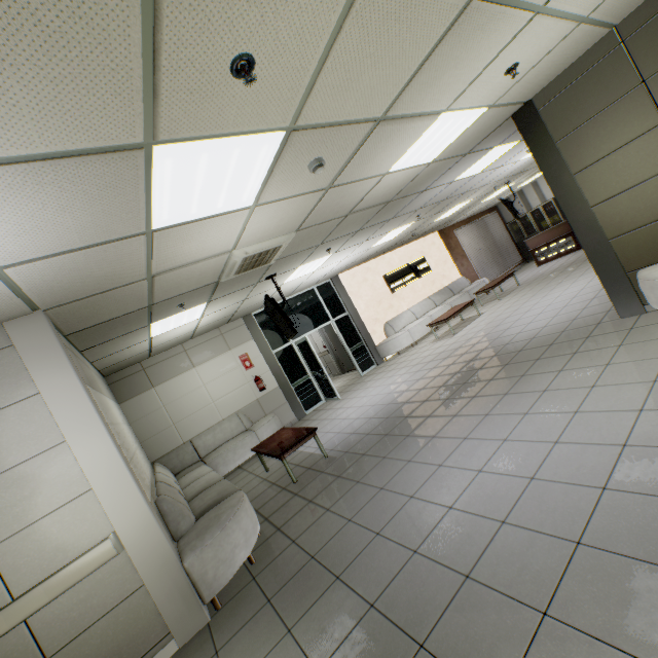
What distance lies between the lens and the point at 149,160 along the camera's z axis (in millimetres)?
2027

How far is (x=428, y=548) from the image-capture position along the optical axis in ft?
8.38

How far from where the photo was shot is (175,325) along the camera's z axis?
6.18 m

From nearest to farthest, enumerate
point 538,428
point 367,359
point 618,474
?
point 618,474 → point 538,428 → point 367,359

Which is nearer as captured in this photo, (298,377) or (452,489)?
(452,489)

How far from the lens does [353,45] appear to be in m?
1.97

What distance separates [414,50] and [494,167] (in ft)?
20.6

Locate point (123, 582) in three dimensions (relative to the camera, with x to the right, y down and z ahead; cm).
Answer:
(-180, 222, 288)

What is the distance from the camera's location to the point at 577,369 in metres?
3.97

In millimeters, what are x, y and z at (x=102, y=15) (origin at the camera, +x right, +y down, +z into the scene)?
(-841, -1162, 1221)

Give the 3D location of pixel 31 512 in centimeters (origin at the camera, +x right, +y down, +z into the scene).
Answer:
(-247, 152, 273)

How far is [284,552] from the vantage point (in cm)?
350

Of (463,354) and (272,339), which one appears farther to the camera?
(272,339)

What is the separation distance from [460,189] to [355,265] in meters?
4.09

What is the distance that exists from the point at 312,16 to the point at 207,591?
4.44 metres

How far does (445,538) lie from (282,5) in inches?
137

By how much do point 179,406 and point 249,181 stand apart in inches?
263

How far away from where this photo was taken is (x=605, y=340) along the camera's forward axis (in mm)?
4305

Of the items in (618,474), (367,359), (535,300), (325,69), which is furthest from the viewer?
(367,359)

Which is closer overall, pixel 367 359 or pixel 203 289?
pixel 203 289

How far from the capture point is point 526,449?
3057 mm

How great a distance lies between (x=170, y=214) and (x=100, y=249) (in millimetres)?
613

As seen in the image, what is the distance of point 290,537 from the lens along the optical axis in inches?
146
